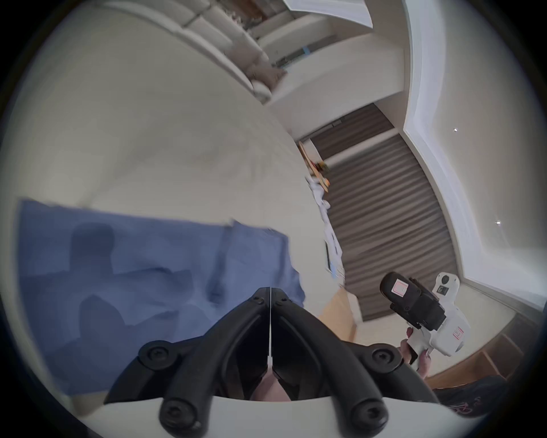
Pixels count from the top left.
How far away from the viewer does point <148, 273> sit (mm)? 135 mm.
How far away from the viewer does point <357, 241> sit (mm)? 2847 mm.
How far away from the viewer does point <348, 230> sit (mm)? 2962 mm.
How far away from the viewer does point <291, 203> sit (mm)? 584 mm.
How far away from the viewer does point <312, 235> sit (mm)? 653 mm.
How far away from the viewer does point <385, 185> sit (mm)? 2644 mm.
